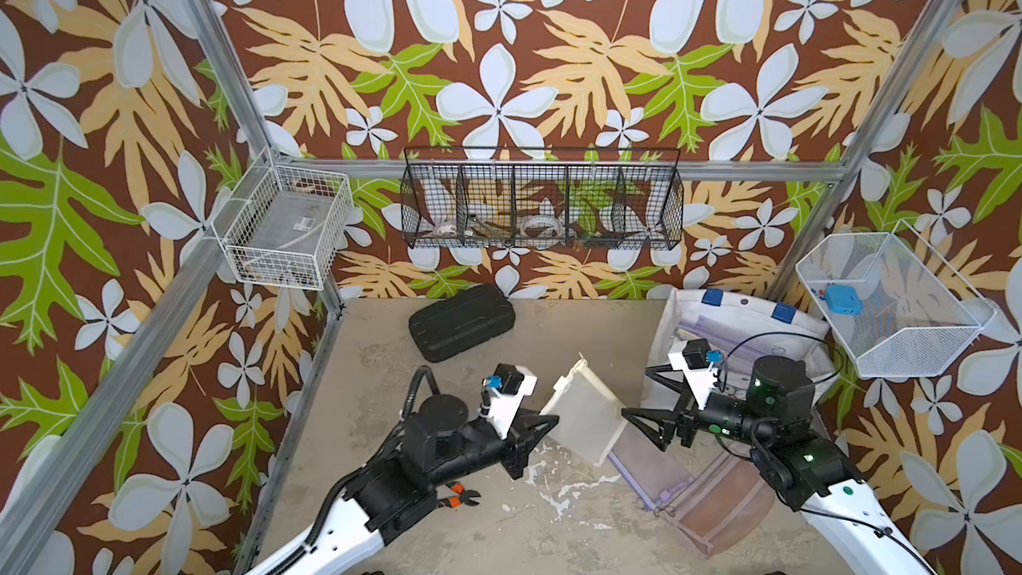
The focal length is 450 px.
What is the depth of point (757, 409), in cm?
56.7
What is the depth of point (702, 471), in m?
0.932
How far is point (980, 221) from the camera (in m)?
0.678
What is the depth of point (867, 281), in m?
0.912
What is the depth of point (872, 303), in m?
0.851
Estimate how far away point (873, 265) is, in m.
0.894
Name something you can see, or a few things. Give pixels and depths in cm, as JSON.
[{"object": "black hard zipper case", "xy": [485, 309], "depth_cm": 114.6}, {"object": "small blue object", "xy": [841, 299], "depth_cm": 87.3}, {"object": "white hexagonal mesh basket", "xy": [916, 318], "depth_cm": 78.7}]
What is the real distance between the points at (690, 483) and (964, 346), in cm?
48.9
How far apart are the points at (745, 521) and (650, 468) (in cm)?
19.3
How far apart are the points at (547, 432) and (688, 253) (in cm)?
72.1
